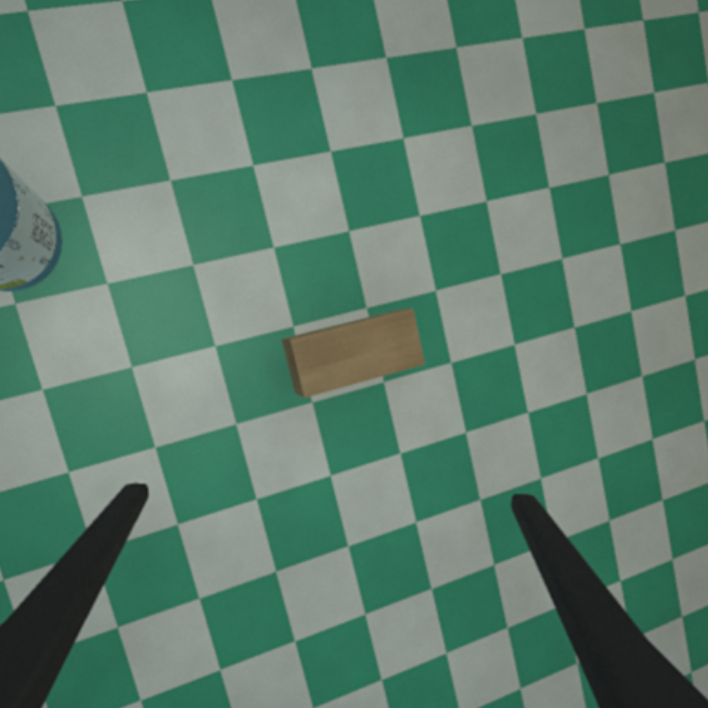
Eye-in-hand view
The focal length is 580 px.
(1) Give the 3D distance separating point x=454, y=198 and the block at x=353, y=351. I need it in centimetres.
Solution: It's about 10.7 cm.
(2) How far off is the block at x=353, y=351 from whoever took this picture in centimetres?
Solution: It's roughly 28.3 cm from the lens.
(3) distance camera point x=213, y=112
I need it in centimetres.
Solution: About 28.3 cm.
(4) Depth estimate for point x=583, y=244, please. I need it in centimetres.
Solution: Estimated at 34.6 cm.
